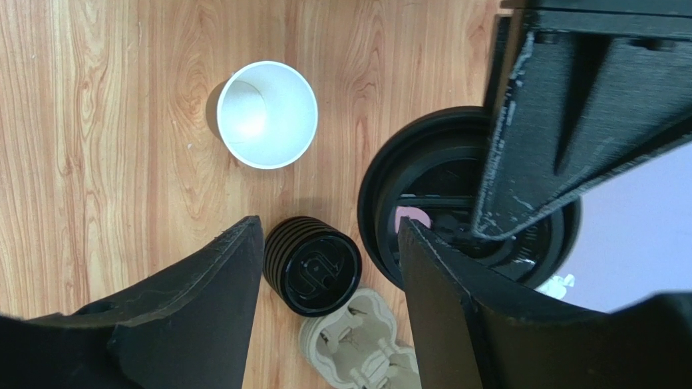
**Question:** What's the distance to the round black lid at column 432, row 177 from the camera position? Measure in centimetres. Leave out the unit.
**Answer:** 17.8

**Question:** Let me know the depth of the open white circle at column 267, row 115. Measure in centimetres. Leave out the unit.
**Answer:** 42.8

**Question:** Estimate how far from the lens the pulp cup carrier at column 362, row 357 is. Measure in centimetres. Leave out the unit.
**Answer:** 50.5

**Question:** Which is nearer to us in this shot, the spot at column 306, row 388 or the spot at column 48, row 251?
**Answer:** spot at column 48, row 251

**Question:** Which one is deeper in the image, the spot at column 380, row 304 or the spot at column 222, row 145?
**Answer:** spot at column 380, row 304

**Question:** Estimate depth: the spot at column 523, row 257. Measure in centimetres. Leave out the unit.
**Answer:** 18.0

